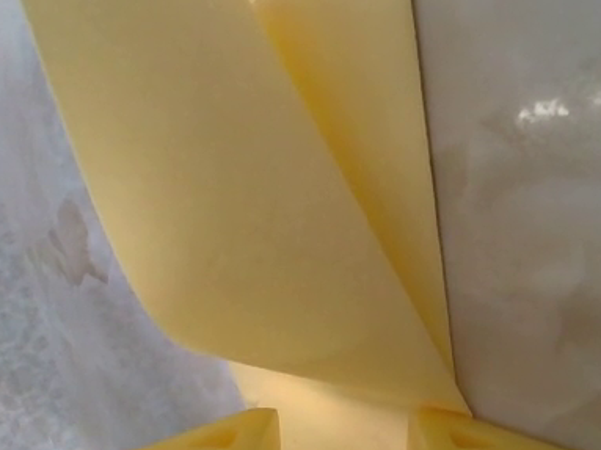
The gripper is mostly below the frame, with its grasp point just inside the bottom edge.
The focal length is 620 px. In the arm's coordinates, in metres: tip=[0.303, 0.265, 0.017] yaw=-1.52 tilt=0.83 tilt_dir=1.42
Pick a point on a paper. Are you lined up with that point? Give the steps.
Paper: pixel (250, 143)
Spot straight below the gripper: (370, 422)
Error right in the picture ≈ -0.009 m
Error up in the picture ≈ 0.046 m
Picture right, in the arm's axes = (cos(yaw), sin(yaw)) = (cos(-1.52), sin(-1.52)) = (0.051, -0.999)
Picture up, in the arm's axes = (-sin(yaw), cos(yaw)) = (0.999, 0.051)
Move = error right × picture right + error up × picture up = -0.009 × (0.051, -0.999) + 0.046 × (0.999, 0.051) = (0.045, 0.011) m
Target = tip + move = (0.303, 0.265) + (0.045, 0.011) = (0.348, 0.276) m
Distance to move = √(0.045² + 0.011²) = 0.046 m
Lined up (within 0.02 m)? 0.046 ≥ 0.02, so no
